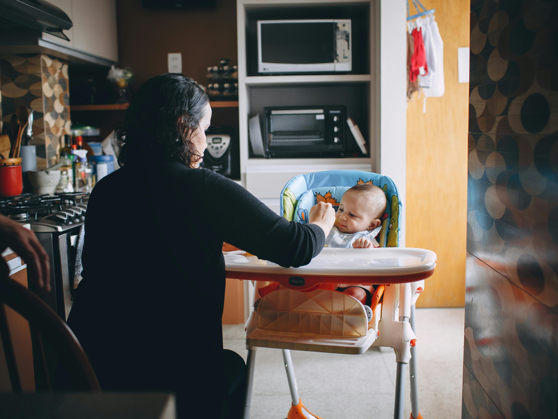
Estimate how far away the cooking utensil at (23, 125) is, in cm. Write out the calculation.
Endpoints: (23, 106), (18, 157)
Actual size ~ 25.7 cm
Size in pixels = sqrt((23 - 18)**2 + (157 - 106)**2) = 51 px
Focal length ~ 440 px
Depth = focal length * actual size / size in pixels = 440 * 25.7 / 51 = 221.7 cm
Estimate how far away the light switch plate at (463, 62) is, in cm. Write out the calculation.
Endpoints: (463, 47), (463, 82)
Actual size ~ 22.6 cm
Size in pixels = 82 - 47 = 35 px
Depth = focal length * actual size / size in pixels = 440 * 22.6 / 35 = 284.1 cm
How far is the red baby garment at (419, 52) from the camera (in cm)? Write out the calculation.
Endpoints: (417, 28), (414, 81)
Actual size ~ 30.8 cm
Size in pixels = sqrt((417 - 414)**2 + (81 - 28)**2) = 53 px
Depth = focal length * actual size / size in pixels = 440 * 30.8 / 53 = 255.7 cm
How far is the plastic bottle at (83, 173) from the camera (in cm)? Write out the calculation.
Endpoints: (82, 149), (84, 191)
Actual size ~ 24.4 cm
Size in pixels = sqrt((84 - 82)**2 + (191 - 149)**2) = 42 px
Depth = focal length * actual size / size in pixels = 440 * 24.4 / 42 = 255.6 cm
